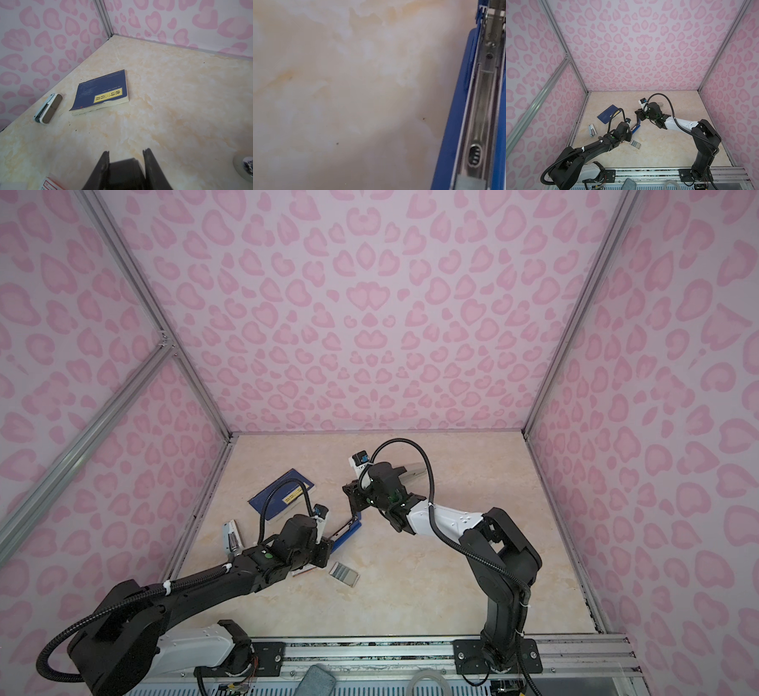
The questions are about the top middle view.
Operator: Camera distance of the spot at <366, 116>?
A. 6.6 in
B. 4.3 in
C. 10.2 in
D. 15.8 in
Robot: A
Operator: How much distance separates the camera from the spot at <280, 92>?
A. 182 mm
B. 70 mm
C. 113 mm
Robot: A
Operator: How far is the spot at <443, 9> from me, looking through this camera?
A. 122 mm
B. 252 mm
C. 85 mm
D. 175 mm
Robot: D
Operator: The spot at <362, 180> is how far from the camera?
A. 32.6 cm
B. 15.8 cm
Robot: B
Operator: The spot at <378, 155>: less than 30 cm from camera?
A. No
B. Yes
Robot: B
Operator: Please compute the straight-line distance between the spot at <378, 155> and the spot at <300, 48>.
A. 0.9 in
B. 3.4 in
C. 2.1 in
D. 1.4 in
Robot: B
